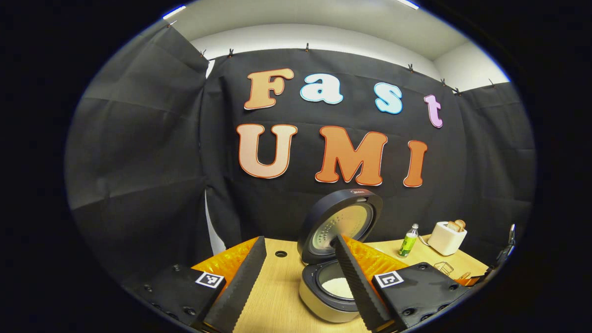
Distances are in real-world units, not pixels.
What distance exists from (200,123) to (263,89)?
444 mm

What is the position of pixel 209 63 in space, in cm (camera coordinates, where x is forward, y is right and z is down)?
(78.3, -63.1, -84.9)

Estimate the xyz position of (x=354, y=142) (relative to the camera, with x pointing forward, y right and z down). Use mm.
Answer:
(717, 282, -136)

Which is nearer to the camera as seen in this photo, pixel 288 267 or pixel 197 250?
pixel 288 267

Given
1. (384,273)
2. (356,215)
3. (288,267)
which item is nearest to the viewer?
(384,273)

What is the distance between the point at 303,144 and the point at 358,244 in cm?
66.9

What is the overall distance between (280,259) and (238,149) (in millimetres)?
668

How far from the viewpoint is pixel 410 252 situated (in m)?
0.529

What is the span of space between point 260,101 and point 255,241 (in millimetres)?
823

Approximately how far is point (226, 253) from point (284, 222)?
2.500ft

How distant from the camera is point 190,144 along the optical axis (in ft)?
2.443

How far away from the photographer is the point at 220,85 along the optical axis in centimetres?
81.1

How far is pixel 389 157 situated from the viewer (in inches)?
27.50

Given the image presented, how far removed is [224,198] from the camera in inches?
35.56

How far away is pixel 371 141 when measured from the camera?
697 mm

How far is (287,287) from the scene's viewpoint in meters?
0.404

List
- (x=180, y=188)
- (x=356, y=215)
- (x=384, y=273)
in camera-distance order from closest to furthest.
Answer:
(x=384, y=273), (x=356, y=215), (x=180, y=188)

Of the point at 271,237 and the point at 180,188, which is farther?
the point at 271,237

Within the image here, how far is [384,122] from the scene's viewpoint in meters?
0.694

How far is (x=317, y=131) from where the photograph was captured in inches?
29.38

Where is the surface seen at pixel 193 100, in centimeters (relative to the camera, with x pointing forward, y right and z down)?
(72.3, -61.3, -45.2)

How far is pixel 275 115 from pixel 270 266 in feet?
2.647
